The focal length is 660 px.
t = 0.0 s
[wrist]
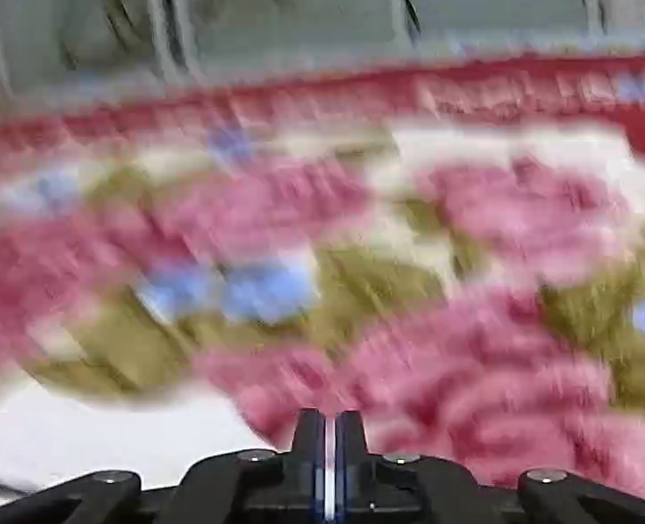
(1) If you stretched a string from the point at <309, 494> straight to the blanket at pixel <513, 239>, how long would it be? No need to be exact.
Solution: 30 centimetres
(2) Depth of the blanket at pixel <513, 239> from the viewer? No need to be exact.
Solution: 37 centimetres
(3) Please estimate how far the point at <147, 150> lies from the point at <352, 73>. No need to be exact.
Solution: 34 centimetres
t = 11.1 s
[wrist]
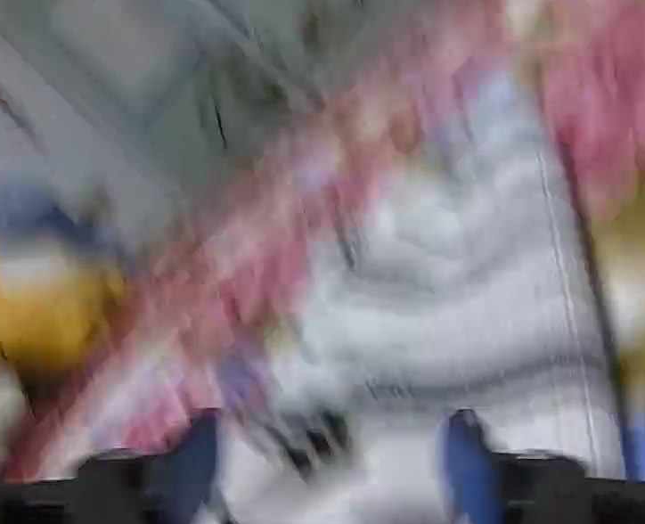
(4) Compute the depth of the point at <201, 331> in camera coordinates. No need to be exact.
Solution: 65 centimetres
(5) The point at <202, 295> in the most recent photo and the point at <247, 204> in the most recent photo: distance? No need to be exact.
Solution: 23 centimetres
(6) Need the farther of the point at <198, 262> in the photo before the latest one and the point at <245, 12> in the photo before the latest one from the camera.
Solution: The point at <245, 12> in the photo before the latest one
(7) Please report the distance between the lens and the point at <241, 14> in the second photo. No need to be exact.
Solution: 229 centimetres
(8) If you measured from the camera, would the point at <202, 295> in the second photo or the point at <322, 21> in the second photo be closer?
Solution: The point at <202, 295> in the second photo
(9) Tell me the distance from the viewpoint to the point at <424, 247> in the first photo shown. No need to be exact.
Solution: 39 centimetres
